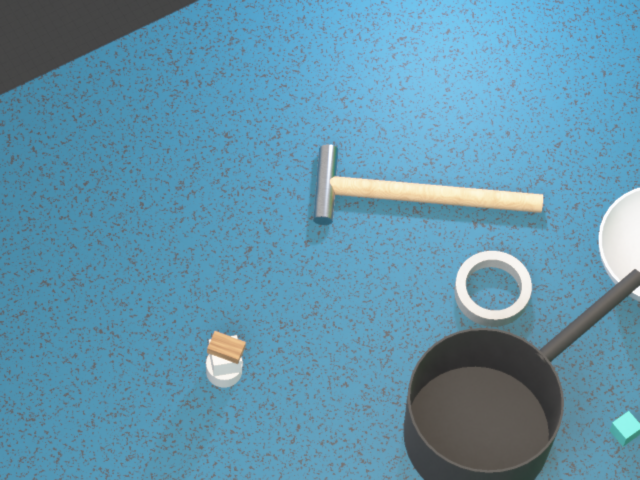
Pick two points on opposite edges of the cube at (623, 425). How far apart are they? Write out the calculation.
True size ≈ 3.3 cm
Edge pixels: (618, 418), (633, 438)
Apparent size = sqrt((633 - 618)^2 + (438 - 418)^2) = 25 px
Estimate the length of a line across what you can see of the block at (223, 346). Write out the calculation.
True size ≈ 4.4 cm
Edge pixels: (210, 341), (242, 353)
Apparent size = sqrt((242 - 210)^2 + (353 - 341)^2) = 34 px
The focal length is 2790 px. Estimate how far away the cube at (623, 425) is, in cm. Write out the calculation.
Distance from the camera = focal length * true size / apparent size = 2790 * 3.3 / 25 = 368.3 cm
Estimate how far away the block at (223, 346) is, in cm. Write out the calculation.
Distance from the camera = focal length * true size / apparent size = 2790 * 4.4 / 34 = 361.1 cm
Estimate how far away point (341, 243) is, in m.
3.77
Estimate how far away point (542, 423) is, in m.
3.66
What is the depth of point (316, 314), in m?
3.72
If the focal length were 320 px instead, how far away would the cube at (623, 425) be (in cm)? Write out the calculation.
Distance from the camera = focal length * true size / apparent size = 320 * 3.3 / 25 = 42.2 cm
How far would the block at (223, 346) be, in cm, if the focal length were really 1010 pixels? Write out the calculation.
Distance from the camera = focal length * true size / apparent size = 1010 * 4.4 / 34 = 130.7 cm
